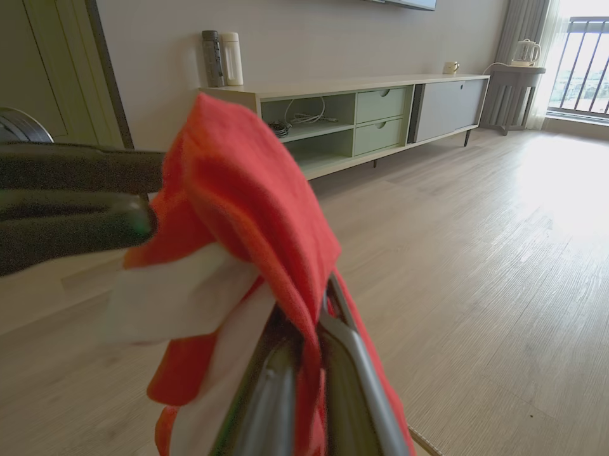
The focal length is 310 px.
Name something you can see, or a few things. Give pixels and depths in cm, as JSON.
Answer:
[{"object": "low cabinet", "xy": [360, 107], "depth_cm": 145.0}]

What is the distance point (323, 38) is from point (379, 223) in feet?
3.612

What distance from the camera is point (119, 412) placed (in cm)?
64.8

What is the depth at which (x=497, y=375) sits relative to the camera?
2.280 ft

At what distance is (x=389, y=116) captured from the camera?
1.616 metres

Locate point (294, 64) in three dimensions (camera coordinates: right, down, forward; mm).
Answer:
(-55, -857, 1630)

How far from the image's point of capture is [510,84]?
102.09 inches

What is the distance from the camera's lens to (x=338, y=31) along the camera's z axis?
68.46 inches

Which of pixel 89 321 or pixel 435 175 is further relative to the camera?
pixel 435 175

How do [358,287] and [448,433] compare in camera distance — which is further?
[358,287]

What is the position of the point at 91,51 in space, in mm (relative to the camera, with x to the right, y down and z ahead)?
(-795, -659, 1145)

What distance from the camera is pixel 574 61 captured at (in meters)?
2.670

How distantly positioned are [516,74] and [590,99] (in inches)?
31.64

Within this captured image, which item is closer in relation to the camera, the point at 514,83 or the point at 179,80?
the point at 179,80

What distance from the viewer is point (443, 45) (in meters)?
2.323

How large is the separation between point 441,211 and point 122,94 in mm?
1423

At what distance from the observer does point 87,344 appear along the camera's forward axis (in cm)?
81.7

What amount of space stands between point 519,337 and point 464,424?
0.318 m
